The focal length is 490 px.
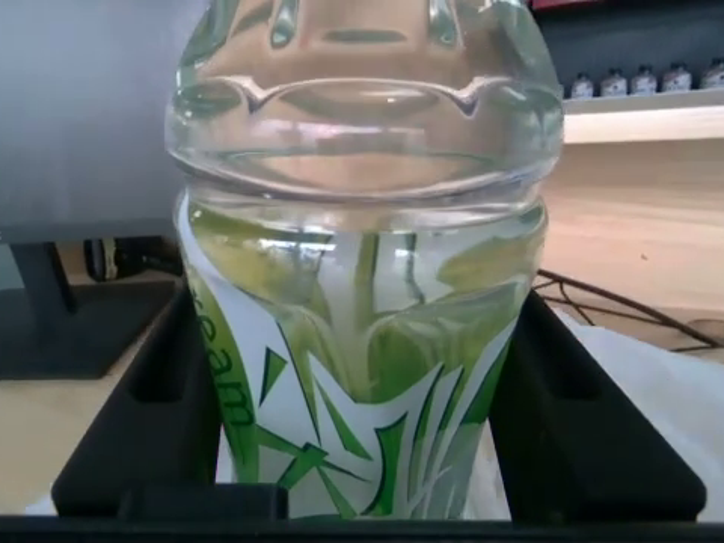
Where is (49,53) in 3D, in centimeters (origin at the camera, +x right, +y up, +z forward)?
(-26.4, 18.5, 38.9)

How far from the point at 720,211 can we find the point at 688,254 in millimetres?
39

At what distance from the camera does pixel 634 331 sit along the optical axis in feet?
1.347

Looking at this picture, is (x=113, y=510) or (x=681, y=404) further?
(x=681, y=404)

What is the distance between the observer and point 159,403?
8.0 centimetres

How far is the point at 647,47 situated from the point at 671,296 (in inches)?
60.63

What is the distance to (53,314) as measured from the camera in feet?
1.555

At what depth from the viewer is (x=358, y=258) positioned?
0.071 metres

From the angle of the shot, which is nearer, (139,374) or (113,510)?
(113,510)

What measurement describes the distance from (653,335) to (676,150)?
0.144 metres

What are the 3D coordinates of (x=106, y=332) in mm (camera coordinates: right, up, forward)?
(-239, -57, 438)

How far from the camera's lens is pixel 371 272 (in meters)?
0.072

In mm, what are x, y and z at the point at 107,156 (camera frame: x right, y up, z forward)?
(-215, 98, 395)

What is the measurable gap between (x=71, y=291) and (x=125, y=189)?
0.203m

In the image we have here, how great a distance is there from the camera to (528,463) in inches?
3.36

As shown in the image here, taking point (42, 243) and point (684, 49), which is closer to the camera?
point (42, 243)

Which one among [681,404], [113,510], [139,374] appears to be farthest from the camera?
[681,404]

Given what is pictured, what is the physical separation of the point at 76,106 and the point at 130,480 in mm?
424

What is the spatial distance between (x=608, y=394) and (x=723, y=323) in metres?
0.414

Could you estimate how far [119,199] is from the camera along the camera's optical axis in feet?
1.312

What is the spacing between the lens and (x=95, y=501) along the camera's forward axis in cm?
6.1

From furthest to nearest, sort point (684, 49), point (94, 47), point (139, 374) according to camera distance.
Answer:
point (684, 49), point (94, 47), point (139, 374)

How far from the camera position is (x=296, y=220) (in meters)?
0.071
